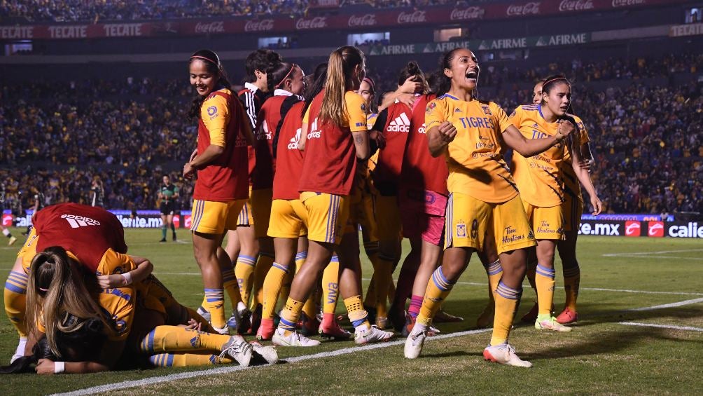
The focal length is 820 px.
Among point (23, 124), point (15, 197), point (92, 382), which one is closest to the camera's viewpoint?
point (92, 382)

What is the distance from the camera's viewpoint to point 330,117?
645 cm

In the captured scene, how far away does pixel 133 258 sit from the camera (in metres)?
5.72

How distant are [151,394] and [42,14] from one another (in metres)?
58.9

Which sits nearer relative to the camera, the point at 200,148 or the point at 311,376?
the point at 311,376

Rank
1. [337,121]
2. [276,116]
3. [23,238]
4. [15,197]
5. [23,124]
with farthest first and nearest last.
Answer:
[23,124]
[15,197]
[23,238]
[276,116]
[337,121]

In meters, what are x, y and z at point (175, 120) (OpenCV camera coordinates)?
(-10.91, -4.82, 50.78)

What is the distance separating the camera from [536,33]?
50.2 meters

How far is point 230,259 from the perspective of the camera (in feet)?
25.5

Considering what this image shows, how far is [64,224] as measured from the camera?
18.5 feet

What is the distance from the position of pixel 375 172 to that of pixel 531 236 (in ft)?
7.44

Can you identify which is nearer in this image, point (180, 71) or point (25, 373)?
point (25, 373)

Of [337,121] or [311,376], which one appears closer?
[311,376]

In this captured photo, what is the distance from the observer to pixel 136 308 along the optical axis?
5.82m

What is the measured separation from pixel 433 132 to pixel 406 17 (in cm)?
4769

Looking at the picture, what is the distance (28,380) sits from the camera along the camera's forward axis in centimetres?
516

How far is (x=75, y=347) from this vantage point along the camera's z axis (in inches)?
212

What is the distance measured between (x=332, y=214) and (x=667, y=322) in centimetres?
360

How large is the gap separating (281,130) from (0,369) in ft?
9.96

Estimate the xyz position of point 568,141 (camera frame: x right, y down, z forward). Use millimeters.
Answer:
(2175, -560, 8195)

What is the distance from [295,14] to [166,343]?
51863 millimetres

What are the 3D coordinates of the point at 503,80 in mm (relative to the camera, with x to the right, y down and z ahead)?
(8939, -6895, 48312)

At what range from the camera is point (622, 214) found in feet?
106
